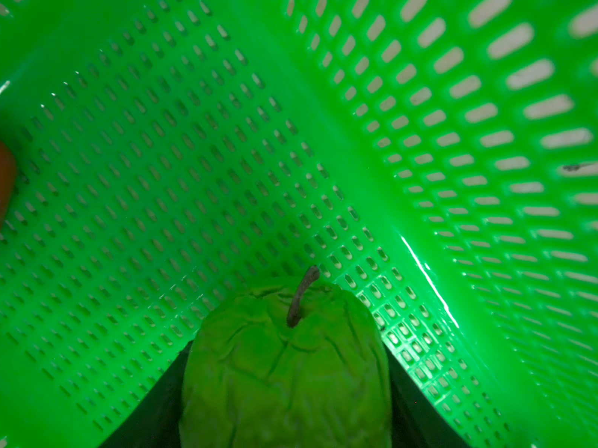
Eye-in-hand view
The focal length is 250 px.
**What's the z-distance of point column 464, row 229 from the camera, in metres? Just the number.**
0.097

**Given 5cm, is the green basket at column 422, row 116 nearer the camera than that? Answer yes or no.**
no

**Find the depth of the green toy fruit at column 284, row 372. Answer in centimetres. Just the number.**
6.2

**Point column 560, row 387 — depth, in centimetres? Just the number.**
11.7

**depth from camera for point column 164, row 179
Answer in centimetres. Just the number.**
10.8

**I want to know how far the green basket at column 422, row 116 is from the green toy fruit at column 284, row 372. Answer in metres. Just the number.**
0.078

